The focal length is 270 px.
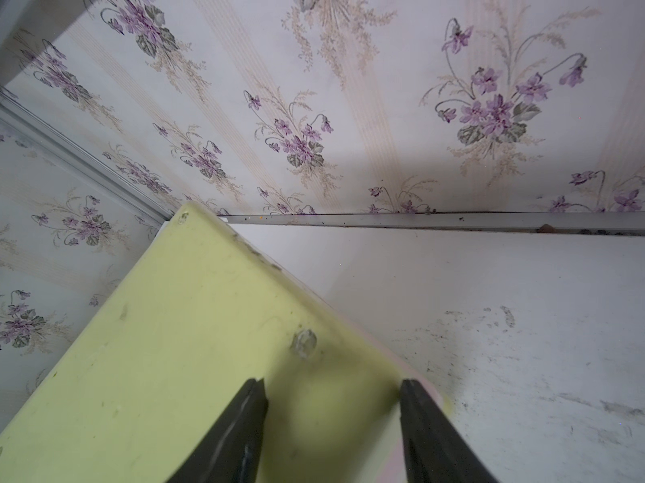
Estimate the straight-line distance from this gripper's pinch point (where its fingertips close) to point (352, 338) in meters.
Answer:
0.020

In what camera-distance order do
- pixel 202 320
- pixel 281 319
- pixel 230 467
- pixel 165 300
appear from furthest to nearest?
pixel 165 300
pixel 202 320
pixel 281 319
pixel 230 467

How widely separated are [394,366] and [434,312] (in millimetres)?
238

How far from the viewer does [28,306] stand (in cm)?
55.3

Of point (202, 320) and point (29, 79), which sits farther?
point (29, 79)

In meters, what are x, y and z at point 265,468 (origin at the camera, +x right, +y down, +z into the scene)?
(-0.019, 0.072, 0.093)

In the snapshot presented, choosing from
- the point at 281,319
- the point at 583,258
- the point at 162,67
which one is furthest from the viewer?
the point at 162,67

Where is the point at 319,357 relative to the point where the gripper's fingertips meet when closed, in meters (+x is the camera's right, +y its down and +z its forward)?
(-0.003, -0.010, 0.005)

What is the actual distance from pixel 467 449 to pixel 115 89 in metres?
0.537

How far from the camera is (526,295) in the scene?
0.273m

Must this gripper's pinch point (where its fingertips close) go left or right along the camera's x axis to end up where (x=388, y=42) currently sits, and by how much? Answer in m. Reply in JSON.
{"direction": "right", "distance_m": 0.056}

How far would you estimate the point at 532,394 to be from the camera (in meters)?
0.237

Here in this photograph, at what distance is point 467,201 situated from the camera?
0.353 m

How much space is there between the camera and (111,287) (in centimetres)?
66.7

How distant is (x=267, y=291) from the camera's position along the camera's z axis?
0.125 metres

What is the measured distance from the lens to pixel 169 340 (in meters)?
0.142

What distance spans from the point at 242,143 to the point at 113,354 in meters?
0.319

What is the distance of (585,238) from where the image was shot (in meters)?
0.274

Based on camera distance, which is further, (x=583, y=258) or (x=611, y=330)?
(x=583, y=258)

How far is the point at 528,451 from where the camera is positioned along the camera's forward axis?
0.223m

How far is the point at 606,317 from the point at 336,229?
31.2 cm

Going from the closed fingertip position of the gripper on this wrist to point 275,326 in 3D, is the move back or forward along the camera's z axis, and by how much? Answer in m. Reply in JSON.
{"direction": "forward", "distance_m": 0.020}

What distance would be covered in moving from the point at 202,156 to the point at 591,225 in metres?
0.543

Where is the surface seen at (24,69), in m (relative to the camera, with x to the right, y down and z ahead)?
(-0.457, -0.246, 0.423)

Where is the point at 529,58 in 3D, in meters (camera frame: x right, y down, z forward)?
(0.166, -0.137, 0.213)

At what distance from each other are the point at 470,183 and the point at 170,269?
33.0 cm

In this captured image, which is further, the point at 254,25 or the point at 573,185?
the point at 573,185
